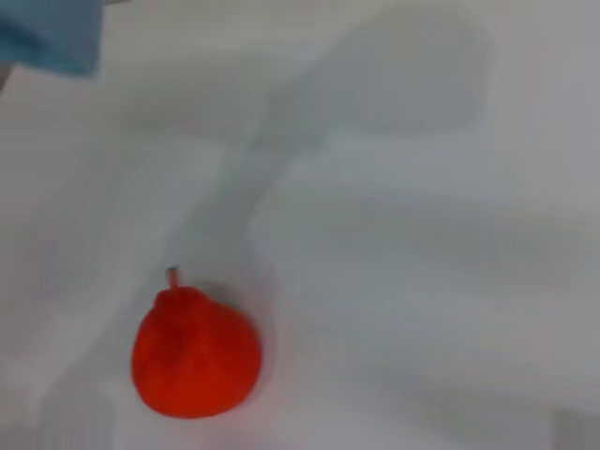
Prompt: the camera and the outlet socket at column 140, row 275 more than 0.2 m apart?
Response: This photo doesn't show any outlet socket.

